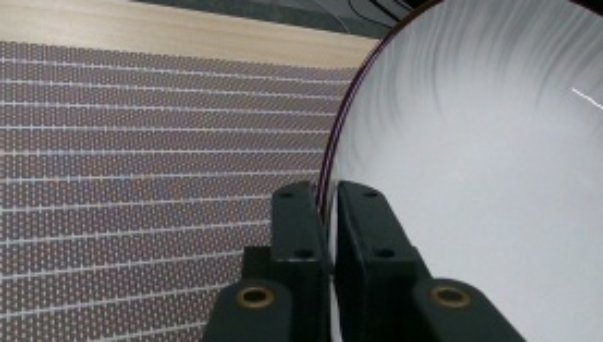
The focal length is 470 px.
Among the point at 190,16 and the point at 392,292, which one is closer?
the point at 392,292

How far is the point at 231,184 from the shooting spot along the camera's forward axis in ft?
0.675

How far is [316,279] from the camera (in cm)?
7.7

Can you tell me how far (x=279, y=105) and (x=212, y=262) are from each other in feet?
0.336

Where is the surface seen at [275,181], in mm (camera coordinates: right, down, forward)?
(-12, 5, 217)

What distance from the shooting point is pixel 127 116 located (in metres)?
0.206

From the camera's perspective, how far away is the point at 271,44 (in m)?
0.282

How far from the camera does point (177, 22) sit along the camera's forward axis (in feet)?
0.854

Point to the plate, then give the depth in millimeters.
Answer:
(525, 192), 174 millimeters

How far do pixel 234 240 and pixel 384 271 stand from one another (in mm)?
121

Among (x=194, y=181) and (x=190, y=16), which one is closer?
(x=194, y=181)

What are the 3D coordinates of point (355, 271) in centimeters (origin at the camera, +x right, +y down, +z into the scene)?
(0.9, 1.7, 8.0)

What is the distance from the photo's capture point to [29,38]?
21.2 cm

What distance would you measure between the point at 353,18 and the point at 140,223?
1.621m

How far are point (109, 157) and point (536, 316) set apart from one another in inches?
6.75

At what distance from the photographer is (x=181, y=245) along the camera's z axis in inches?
7.02

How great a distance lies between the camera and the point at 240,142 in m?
0.223

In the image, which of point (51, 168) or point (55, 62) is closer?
point (51, 168)

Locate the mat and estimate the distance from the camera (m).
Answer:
(68, 203), 0.171 m
